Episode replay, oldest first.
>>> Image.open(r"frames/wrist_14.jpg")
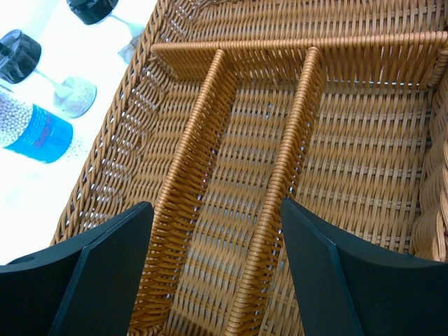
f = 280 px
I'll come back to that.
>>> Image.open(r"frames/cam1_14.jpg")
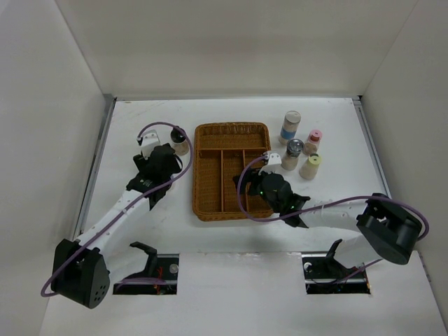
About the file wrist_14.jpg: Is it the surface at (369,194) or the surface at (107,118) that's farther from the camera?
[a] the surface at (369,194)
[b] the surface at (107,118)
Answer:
b
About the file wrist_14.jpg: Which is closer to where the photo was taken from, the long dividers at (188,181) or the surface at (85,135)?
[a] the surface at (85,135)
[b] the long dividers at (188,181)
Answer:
b
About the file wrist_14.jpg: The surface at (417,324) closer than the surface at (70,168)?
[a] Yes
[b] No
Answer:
a
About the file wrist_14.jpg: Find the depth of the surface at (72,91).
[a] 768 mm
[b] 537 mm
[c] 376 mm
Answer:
c
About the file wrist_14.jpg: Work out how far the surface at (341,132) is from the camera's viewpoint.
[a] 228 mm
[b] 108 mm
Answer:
a
